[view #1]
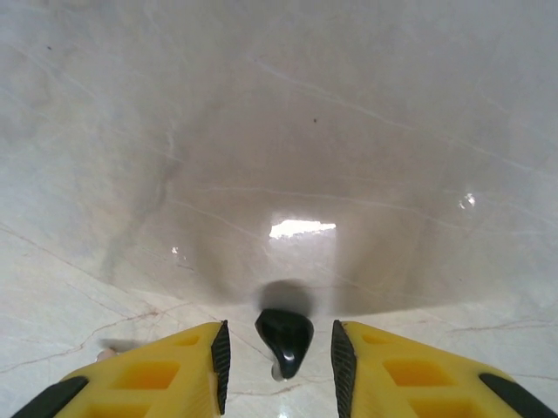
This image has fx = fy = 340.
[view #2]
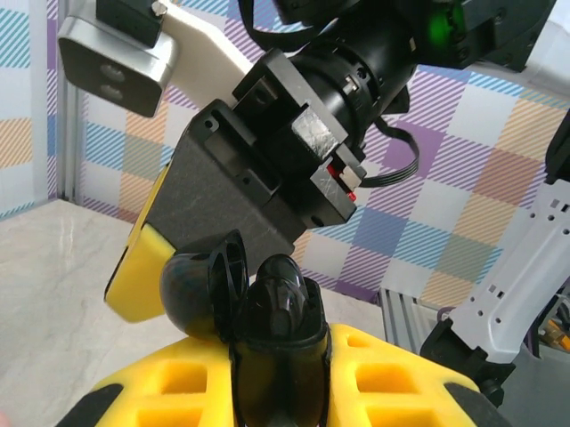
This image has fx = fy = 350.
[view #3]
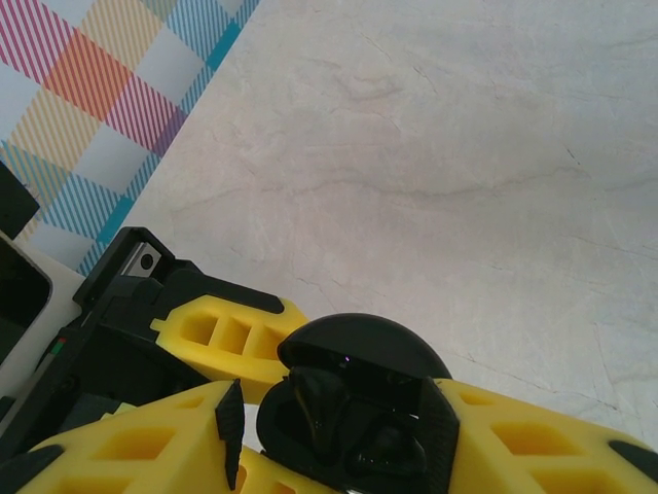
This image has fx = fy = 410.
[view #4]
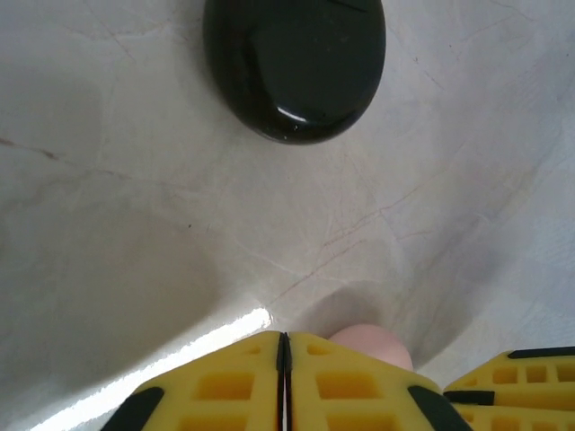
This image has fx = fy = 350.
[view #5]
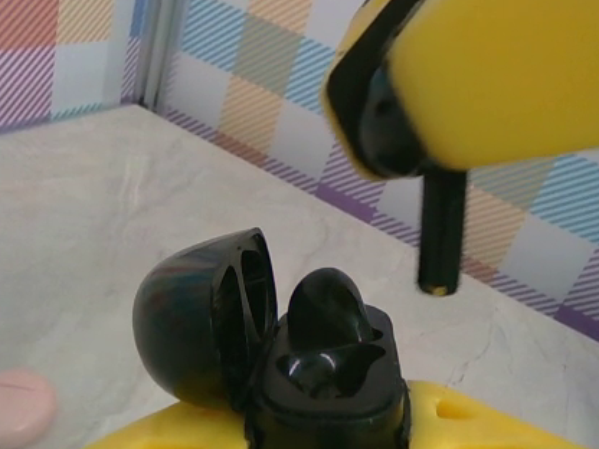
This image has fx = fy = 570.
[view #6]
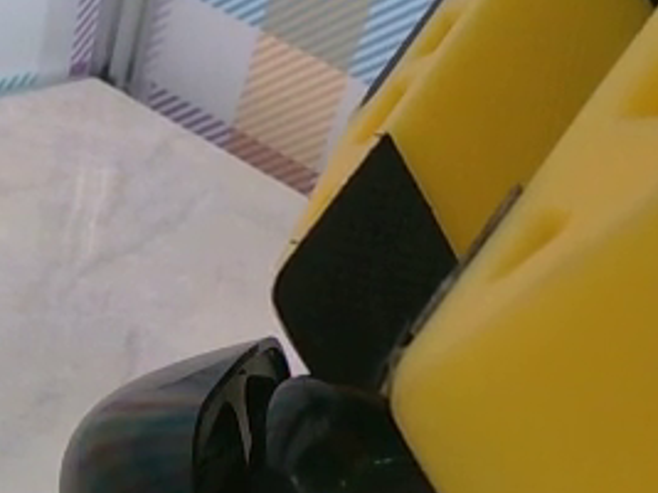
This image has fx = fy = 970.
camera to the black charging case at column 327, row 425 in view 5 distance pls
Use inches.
2.6 inches
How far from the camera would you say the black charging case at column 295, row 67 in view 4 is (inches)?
3.1 inches
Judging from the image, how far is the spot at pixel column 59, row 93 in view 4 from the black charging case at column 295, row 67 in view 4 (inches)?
2.0 inches
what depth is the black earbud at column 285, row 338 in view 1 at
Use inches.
3.7 inches
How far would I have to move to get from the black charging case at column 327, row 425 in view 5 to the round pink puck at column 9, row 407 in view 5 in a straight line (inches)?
12.8 inches
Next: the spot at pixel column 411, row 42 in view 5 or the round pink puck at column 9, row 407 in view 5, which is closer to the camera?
the spot at pixel column 411, row 42 in view 5
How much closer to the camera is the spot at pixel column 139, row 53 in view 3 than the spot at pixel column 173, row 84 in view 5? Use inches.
9.9 inches
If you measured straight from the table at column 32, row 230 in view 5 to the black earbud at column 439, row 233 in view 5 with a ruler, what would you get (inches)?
19.5 inches
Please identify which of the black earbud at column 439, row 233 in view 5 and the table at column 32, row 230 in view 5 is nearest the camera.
the black earbud
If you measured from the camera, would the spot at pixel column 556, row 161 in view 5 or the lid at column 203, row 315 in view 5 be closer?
the lid at column 203, row 315 in view 5
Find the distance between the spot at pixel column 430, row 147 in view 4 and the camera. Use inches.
5.7 inches
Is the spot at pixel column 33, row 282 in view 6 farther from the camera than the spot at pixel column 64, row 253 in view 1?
yes
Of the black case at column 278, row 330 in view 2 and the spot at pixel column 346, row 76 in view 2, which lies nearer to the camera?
the black case at column 278, row 330 in view 2
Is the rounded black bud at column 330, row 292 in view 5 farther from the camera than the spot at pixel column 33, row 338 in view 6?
no
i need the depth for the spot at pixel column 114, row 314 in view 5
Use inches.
17.4 inches
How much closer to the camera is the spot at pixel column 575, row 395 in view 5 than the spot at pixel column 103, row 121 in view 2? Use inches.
8.9 inches
